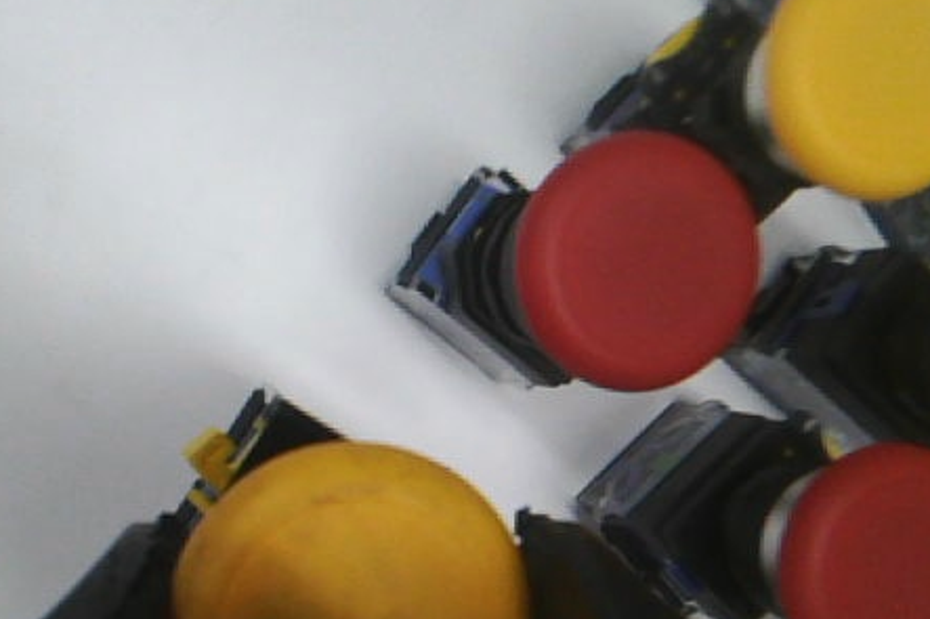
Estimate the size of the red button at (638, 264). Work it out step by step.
Physical size ≈ 3.8 cm
Endpoints: (638, 133), (638, 389)
Size in pixels = 389 − 133 = 256 px
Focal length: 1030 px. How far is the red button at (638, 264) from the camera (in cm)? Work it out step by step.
Distance = focal length × physical size / size in pixels = 1030 × 3.8 / 256 = 15.3 cm
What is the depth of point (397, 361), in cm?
22.3
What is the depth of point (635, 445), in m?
0.233
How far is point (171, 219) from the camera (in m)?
0.212
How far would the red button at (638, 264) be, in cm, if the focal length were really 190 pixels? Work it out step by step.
Distance = focal length × physical size / size in pixels = 190 × 3.8 / 256 = 2.8 cm
